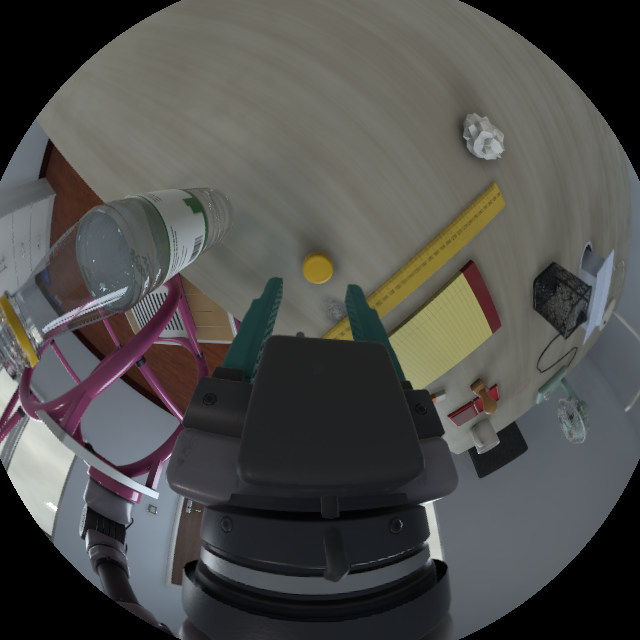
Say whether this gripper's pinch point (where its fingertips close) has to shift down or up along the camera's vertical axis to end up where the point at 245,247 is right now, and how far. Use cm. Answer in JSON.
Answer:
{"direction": "up", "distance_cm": 5.2}

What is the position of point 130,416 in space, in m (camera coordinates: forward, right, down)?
(1.352, -1.926, 0.981)

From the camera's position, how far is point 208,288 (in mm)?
226

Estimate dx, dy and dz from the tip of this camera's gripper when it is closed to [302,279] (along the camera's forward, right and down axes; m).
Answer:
(0.057, -0.015, -0.020)

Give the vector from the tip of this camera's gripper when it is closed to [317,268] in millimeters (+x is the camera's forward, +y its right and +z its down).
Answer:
(36, 2, -27)

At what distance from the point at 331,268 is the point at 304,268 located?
0.088ft

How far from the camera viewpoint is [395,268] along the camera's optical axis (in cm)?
21.6

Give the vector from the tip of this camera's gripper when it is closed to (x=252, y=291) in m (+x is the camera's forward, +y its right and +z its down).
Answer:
(0.063, -0.073, -0.009)

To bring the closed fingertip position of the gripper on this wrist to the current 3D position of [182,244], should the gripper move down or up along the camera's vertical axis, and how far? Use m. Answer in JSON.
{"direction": "up", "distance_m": 0.022}

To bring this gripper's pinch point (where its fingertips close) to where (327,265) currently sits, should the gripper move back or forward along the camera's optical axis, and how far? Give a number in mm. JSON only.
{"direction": "forward", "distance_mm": 35}

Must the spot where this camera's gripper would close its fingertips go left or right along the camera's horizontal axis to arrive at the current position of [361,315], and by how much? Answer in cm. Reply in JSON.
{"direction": "right", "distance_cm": 2.9}

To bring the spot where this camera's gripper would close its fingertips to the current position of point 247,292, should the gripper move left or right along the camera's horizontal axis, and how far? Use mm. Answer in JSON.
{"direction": "left", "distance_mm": 79}

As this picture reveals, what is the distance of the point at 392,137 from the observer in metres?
0.137

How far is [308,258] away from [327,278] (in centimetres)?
2.8

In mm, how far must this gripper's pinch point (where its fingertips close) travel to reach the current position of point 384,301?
105

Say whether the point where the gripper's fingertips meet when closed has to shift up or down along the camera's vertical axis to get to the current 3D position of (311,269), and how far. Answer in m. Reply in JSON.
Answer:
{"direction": "up", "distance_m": 0.026}

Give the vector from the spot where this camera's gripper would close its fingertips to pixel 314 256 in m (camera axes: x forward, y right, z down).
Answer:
(0.030, -0.001, -0.037)

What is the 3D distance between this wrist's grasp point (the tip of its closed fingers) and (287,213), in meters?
0.085

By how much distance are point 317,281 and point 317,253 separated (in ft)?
0.094

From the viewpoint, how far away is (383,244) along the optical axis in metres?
0.201
